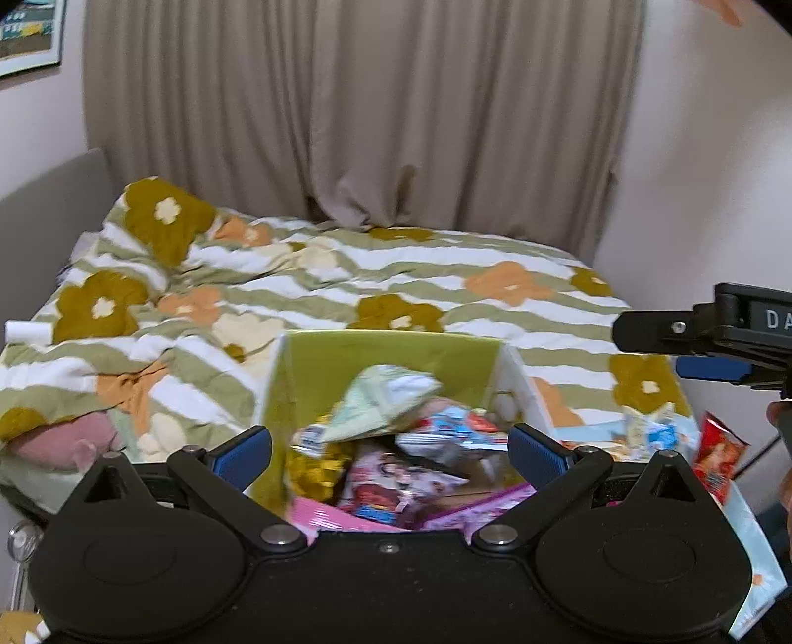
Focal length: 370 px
<question>Roughly how far is the green-and-white striped duvet located at x=307, y=283 from the pale green packet located at x=381, y=404 in the actual scene?</question>
<answer>74 cm</answer>
<question>How far should the jaws open to grab the pale green packet located at x=381, y=404?</question>
<answer>7 cm</answer>
<question>longest dimension the pale green packet located at x=381, y=404</question>
<answer>10 cm</answer>
<question>What distance separates the green-and-white striped duvet located at x=307, y=283 from the camera?</question>
<answer>98 cm</answer>
